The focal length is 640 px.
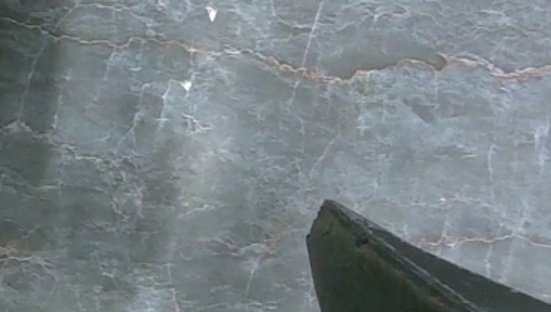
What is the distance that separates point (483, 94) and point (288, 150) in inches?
2.60

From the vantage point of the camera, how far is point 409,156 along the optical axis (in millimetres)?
222

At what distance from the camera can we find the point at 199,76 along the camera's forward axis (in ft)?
0.666

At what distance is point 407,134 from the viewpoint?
221 millimetres

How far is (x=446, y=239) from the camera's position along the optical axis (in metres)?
0.228

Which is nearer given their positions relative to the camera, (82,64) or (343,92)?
(82,64)

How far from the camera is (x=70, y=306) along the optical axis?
0.199 meters

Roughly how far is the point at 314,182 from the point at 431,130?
0.042 m

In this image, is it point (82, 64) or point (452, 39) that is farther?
point (452, 39)

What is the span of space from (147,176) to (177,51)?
0.041 meters

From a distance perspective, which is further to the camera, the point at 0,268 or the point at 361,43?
the point at 361,43

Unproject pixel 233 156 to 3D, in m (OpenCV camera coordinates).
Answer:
(-0.014, 0.000, 0.208)

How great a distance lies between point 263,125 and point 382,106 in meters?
0.039

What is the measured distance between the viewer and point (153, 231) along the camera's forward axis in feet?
0.668

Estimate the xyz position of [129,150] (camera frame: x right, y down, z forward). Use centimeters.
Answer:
(-4.6, -0.2, 19.9)

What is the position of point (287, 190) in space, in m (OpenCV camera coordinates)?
(0.003, 0.011, 0.213)

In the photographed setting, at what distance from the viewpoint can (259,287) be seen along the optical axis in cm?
21.3

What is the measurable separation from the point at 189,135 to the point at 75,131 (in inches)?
1.43

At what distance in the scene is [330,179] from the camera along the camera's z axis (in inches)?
8.52

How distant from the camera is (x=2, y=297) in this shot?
193 mm

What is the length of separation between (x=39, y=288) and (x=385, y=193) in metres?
0.116
